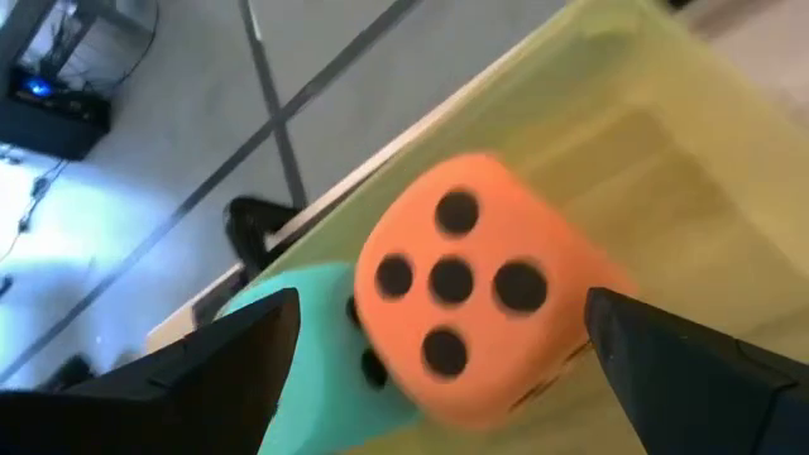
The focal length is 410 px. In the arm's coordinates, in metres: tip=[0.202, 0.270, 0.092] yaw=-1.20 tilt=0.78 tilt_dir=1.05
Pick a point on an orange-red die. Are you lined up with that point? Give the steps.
Orange-red die: pixel (467, 303)
Spot straight below the gripper: (475, 305)
Error right in the image ~ -0.003 m
Error up in the image ~ 0.001 m
Image right, in the arm's axes = (cos(yaw), sin(yaw)) = (cos(-1.20), sin(-1.20)) = (0.362, -0.932)
Image up, in the arm's axes = (-sin(yaw), cos(yaw)) = (0.932, 0.362)
Move = error right * image right + error up * image up = -0.003 * (0.362, -0.932) + 0.001 * (0.932, 0.362) = (0.000, 0.003) m
Target = tip + move = (0.202, 0.270) + (0.000, 0.003) = (0.202, 0.273) m
Length of the move = sqrt(0.000**2 + 0.003**2) = 0.003 m
Lined up (within 0.02 m)? 0.003 < 0.02, so yes
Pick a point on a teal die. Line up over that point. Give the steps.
Teal die: pixel (324, 339)
Spot straight below the gripper: (475, 305)
Error right in the image ~ -0.066 m
Error up in the image ~ -0.011 m
Image right, in the arm's axes = (cos(yaw), sin(yaw)) = (cos(-1.20), sin(-1.20)) = (0.362, -0.932)
Image up, in the arm's axes = (-sin(yaw), cos(yaw)) = (0.932, 0.362)
Move = error right * image right + error up * image up = -0.066 * (0.362, -0.932) + (-0.011) * (0.932, 0.362) = (-0.034, 0.058) m
Target = tip + move = (0.202, 0.270) + (-0.034, 0.058) = (0.168, 0.328) m
Length of the move = sqrt((-0.034)**2 + 0.058**2) = 0.067 m
Already lined up (within 0.02 m)? 0.067 >= 0.02, so no
